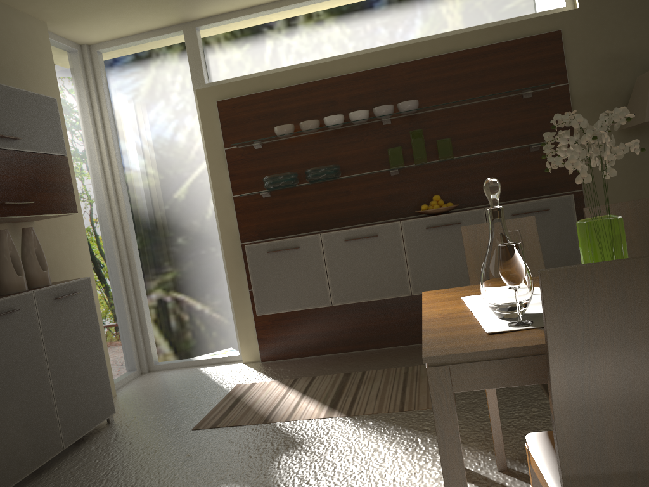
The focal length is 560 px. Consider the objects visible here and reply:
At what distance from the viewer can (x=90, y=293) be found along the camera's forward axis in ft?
12.6

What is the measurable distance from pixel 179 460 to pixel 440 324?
6.38 feet

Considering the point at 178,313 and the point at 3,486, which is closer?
the point at 3,486

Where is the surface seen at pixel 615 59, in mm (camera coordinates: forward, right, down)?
(4207, 2180, -1378)

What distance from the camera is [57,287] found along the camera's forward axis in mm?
3515

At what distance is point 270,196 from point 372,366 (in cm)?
163

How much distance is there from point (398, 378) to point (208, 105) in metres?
2.73

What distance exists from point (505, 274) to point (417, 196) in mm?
2973

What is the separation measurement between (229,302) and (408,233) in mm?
1795

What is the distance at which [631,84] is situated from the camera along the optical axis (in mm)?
4203

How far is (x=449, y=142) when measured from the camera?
4.24 meters

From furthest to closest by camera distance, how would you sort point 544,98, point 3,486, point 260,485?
1. point 544,98
2. point 3,486
3. point 260,485

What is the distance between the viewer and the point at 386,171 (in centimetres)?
436

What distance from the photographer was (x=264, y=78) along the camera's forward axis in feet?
15.3

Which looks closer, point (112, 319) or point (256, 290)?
point (256, 290)

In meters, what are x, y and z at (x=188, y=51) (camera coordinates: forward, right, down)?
(4.87, -1.18, -1.67)

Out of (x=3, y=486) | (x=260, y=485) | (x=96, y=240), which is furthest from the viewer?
(x=96, y=240)

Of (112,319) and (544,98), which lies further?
(112,319)

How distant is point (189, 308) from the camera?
5.09 metres

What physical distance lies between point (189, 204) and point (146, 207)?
413mm

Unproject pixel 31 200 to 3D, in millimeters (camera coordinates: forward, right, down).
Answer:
(3397, -1772, -262)

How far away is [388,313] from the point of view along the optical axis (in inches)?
182

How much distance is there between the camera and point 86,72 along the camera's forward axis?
499 centimetres
